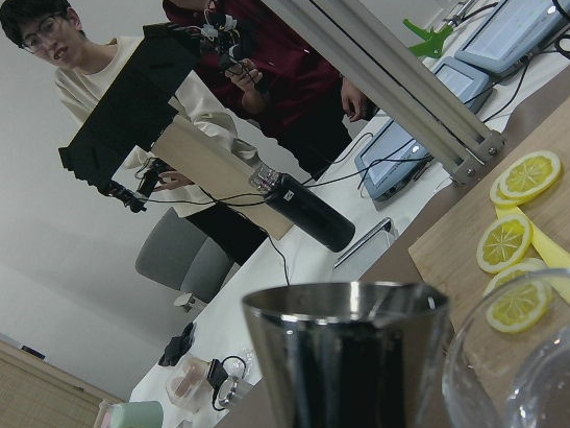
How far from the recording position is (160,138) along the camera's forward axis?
45.28 inches

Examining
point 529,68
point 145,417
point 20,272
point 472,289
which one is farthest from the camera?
point 20,272

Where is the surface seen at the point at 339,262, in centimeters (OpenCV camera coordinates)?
(9.9, 8.8, 87.8)

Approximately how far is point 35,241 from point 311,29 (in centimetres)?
252.6

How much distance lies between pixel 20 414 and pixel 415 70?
194.1 centimetres

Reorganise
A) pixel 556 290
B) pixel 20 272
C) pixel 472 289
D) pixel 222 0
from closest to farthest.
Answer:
pixel 556 290 < pixel 472 289 < pixel 222 0 < pixel 20 272

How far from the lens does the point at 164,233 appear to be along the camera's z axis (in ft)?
7.813

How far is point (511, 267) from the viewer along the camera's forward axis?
0.396 m

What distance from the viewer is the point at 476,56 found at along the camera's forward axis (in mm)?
890

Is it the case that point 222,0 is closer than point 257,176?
No

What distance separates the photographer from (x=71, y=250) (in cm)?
263.4

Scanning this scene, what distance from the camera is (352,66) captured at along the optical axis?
493mm

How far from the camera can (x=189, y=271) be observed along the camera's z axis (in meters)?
2.401

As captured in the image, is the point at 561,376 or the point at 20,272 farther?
the point at 20,272

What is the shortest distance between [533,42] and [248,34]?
657mm

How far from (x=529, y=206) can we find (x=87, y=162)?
1009 mm

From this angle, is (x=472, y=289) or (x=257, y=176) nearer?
(x=472, y=289)

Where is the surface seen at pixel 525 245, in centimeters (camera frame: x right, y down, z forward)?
(19.7, 2.6, 39.2)

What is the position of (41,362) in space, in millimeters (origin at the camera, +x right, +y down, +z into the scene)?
(-1016, 620, 2057)

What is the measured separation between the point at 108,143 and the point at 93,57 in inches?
26.97

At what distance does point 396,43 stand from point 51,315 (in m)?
2.784

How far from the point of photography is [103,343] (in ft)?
9.402

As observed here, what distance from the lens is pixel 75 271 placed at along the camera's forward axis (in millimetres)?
2684
